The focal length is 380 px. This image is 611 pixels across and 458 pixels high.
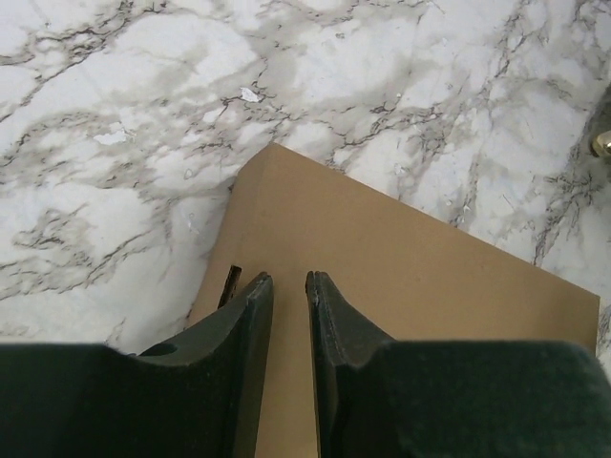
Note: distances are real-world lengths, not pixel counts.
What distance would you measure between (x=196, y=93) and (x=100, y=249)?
0.106 m

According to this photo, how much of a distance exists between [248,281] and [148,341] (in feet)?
0.265

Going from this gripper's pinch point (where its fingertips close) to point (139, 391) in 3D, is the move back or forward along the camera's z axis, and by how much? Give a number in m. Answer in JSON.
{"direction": "back", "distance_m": 0.108}

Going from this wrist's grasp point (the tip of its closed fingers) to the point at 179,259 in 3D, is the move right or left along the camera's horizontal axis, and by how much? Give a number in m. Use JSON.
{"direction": "left", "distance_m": 0.066}

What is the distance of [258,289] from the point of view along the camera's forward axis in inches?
4.76

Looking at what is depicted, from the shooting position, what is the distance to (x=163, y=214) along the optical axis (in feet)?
0.688

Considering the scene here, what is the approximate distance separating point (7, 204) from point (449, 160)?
0.294 meters

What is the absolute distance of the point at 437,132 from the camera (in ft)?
0.997

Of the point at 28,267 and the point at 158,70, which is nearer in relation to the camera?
the point at 28,267

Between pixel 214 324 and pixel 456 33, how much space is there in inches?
13.59

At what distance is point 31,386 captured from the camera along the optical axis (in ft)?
0.102

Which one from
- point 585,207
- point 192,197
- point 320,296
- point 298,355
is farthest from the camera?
point 585,207

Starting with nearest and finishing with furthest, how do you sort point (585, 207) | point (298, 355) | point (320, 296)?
point (320, 296) < point (298, 355) < point (585, 207)

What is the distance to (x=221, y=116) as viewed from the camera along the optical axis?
230 mm

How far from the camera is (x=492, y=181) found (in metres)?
0.325

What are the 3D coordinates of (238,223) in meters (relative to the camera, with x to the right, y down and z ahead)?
(-0.034, -0.005, 0.178)

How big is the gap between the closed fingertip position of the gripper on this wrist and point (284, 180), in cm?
4.9

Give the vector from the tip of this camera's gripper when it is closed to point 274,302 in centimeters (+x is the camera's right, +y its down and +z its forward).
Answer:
(-0.8, 1.2, 1.5)

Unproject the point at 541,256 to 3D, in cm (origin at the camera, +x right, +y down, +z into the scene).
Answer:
(21.4, 2.0, 34.1)

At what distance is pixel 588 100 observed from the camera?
403 mm

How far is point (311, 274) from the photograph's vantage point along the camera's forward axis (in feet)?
0.505

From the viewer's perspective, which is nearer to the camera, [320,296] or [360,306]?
[320,296]

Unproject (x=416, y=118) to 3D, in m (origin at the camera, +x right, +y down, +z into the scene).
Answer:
(0.085, -0.091, 0.296)

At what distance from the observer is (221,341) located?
79mm

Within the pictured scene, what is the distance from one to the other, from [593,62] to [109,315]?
1.746 ft

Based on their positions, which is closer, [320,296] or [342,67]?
[320,296]

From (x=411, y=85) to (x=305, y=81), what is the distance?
9.4 centimetres
